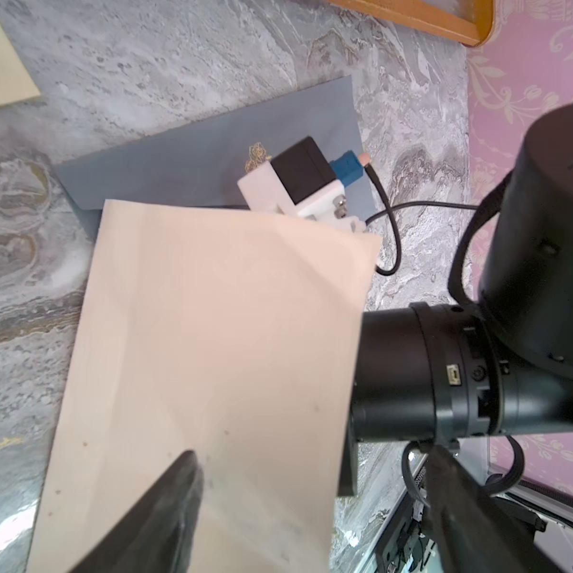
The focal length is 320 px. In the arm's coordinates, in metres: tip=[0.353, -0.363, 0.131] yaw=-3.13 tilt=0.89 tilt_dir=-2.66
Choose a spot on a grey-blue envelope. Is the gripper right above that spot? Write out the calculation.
Grey-blue envelope: pixel (183, 159)
Where the gripper would land: (157, 365)
Offset right in the image ≈ 0.019 m
Offset up in the image ≈ 0.103 m
Image right, in the arm's axes = (cos(yaw), sin(yaw)) = (cos(-3.13), sin(-3.13)) = (-1.000, -0.012)
Image up, in the arm's axes = (-sin(yaw), cos(yaw)) = (0.012, -1.000)
Move = offset right * image right + offset up * image up = 0.019 * (-1.000, -0.012) + 0.103 * (0.012, -1.000) = (-0.018, -0.103) m
Goal = tip + move = (0.353, -0.363) + (-0.018, -0.103) = (0.335, -0.466) m
Length of the move = sqrt((-0.018)^2 + (-0.103)^2) = 0.105 m
Lined up (within 0.02 m)? 0.105 >= 0.02, so no
